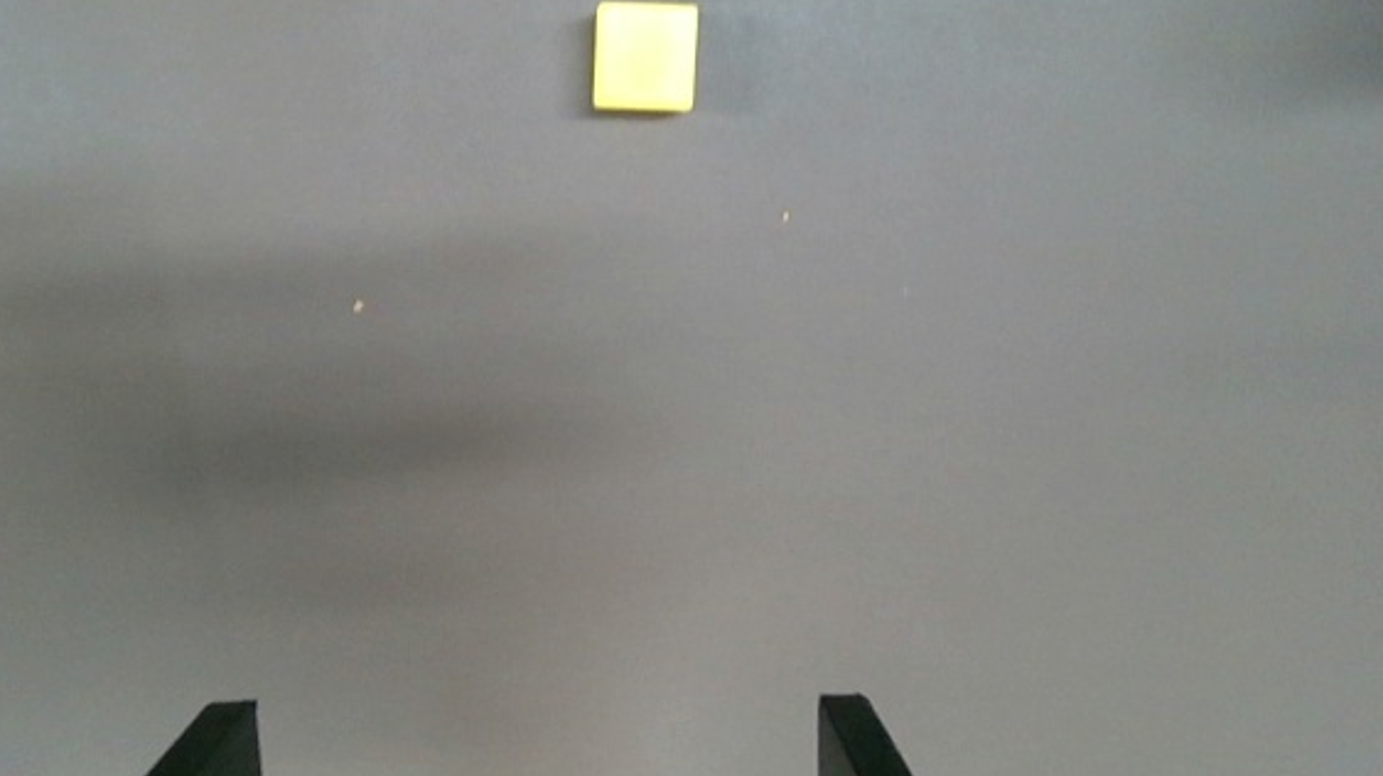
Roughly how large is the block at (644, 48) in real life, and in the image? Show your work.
True span: about 5.5 cm
Opposite edges: (644, 1), (644, 114)
Span in pixels = 114 - 1 = 113 px
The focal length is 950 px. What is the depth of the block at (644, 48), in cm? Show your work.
Distance from the camera = focal length * true span / span in pixels = 950 * 5.5 / 113 = 46.2 cm
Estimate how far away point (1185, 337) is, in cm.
54.7
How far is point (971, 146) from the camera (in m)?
0.519
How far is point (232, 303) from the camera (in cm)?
54.2
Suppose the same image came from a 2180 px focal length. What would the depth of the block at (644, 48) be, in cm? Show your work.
Distance from the camera = focal length * true span / span in pixels = 2180 * 5.5 / 113 = 106.1 cm
